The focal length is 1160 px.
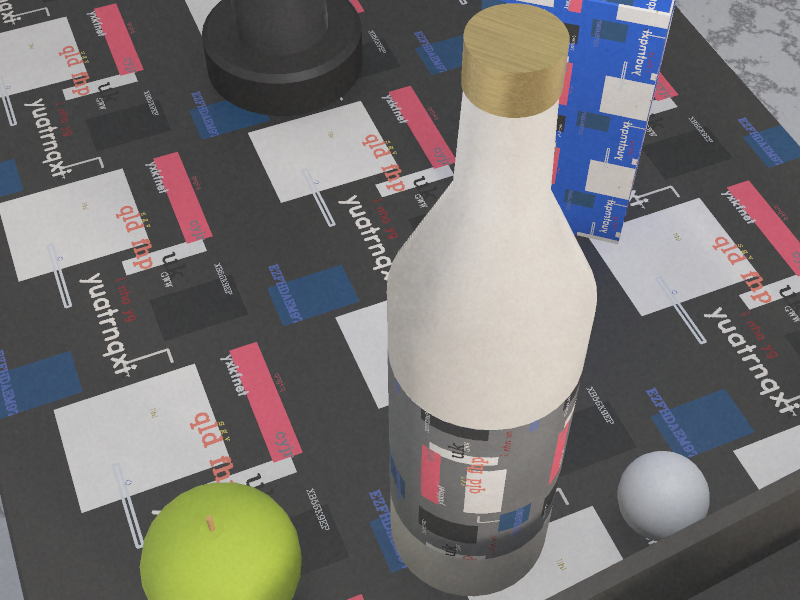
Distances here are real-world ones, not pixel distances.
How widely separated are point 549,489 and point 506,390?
0.10m

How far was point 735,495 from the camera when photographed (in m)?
0.57

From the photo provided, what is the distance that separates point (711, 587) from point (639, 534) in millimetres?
41

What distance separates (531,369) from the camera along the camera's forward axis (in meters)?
0.40

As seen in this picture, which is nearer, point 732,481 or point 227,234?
point 732,481

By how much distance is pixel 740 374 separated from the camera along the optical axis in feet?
2.03

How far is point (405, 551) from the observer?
0.54 metres

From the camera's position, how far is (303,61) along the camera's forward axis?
0.72 meters

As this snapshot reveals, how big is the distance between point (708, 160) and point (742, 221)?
0.170 feet

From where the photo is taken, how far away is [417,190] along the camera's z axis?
0.70 meters

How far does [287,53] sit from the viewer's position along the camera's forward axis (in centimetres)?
72.3

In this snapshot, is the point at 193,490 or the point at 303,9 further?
the point at 303,9

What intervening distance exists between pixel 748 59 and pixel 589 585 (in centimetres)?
136.5

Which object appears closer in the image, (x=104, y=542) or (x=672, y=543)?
(x=672, y=543)

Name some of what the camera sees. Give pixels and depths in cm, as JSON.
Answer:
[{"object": "ball", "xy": [662, 494], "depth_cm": 53.0}]

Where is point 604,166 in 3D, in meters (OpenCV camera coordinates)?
(0.111, -0.073, 0.629)

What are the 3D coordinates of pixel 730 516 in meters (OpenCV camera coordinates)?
(0.139, 0.091, 0.485)

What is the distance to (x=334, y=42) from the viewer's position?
0.73 meters
